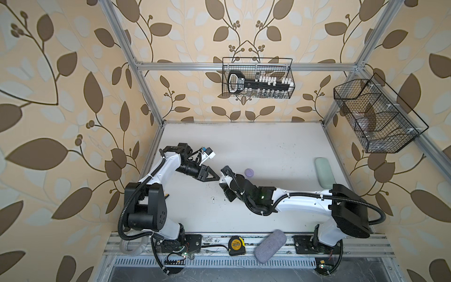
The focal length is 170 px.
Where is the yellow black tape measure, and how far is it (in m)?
(236, 244), 0.727 m
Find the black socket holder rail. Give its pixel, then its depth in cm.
(237, 82), 84.5 cm
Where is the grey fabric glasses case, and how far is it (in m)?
(274, 242), 0.724 m
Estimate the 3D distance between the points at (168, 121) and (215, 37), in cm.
68.0
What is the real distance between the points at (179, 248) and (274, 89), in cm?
83.3
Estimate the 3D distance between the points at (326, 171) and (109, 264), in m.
1.099
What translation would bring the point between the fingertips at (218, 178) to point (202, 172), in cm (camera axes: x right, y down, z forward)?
-5.8, -3.6, -6.9
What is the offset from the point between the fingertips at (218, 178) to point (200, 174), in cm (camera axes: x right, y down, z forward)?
-6.7, -2.9, -7.5
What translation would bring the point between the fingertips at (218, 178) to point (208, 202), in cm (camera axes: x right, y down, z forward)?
-5.7, 14.5, 9.9
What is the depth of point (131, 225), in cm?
45.0
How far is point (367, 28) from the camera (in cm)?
80.2
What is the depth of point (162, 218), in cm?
47.8
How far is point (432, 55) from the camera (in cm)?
59.8
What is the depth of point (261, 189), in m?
0.620
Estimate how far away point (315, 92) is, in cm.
107.5
